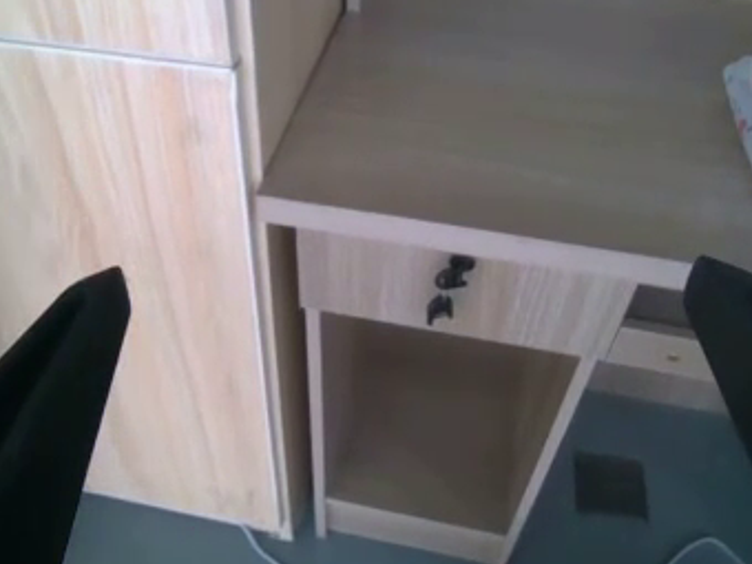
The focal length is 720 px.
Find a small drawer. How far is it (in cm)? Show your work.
Pixel: (525, 306)
Endpoints: (300, 270), (619, 320)
Span in the image = √((619 - 300)² + (320 - 270)²) = 323 px
Real span ≈ 28.3 cm
Distance = focal length × real span / span in the image = 720 × 28.3 / 323 = 63.1 cm
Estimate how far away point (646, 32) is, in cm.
75.5
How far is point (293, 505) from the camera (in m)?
1.005
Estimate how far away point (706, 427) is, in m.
1.204
